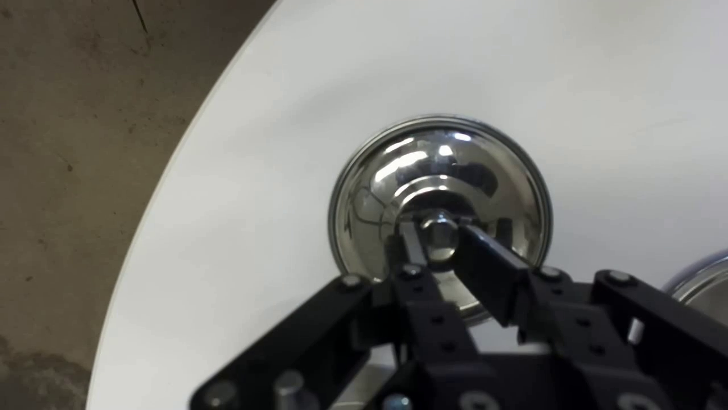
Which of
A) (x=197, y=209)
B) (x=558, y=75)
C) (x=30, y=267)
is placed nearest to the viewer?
(x=558, y=75)

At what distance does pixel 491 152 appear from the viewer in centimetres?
17.7

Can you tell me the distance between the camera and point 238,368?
90mm

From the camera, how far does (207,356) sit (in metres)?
0.214

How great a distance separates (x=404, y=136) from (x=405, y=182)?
0.065 feet

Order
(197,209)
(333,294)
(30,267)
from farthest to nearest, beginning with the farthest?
(30,267)
(197,209)
(333,294)

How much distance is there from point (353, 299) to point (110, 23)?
3.741ft

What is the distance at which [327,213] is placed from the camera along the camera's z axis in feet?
0.632

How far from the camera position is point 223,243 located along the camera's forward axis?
20.2 centimetres

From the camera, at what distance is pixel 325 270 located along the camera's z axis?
0.649 ft

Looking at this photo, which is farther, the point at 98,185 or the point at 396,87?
the point at 98,185

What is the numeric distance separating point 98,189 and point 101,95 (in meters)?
0.233

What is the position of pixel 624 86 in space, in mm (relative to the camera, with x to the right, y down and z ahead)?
(104, -48, 168)

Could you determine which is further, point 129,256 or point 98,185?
point 98,185

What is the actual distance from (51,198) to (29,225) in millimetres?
106

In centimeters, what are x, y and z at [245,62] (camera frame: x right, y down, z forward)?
(-5.3, -6.3, 18.5)

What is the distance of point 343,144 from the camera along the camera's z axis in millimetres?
186

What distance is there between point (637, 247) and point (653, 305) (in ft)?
0.256

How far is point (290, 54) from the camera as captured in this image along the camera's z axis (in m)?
0.182

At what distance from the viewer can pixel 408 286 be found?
121 millimetres

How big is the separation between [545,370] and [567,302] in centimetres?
2.8

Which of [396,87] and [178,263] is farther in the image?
[178,263]

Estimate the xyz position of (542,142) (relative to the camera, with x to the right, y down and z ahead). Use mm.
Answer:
(75, -27, 176)
